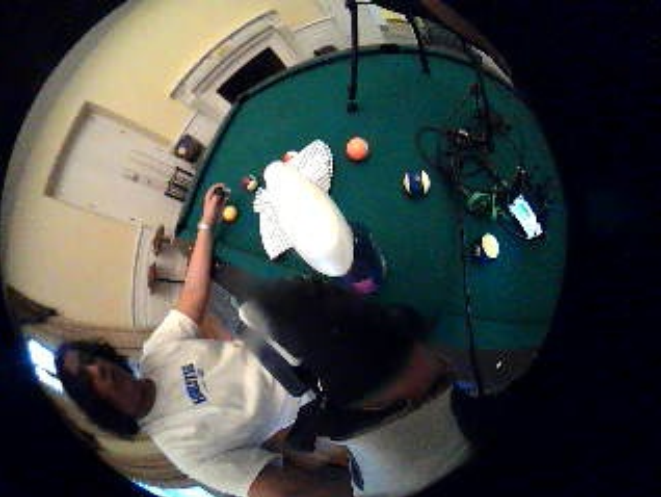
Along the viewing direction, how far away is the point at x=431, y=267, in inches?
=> 11.5 inches
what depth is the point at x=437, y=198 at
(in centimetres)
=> 30.8 centimetres
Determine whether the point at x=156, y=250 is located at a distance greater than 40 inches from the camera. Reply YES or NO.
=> YES
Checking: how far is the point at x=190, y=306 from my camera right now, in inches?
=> 15.9 inches
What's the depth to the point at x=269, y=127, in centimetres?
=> 58.1 centimetres
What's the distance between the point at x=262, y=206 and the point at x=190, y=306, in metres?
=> 0.441 metres
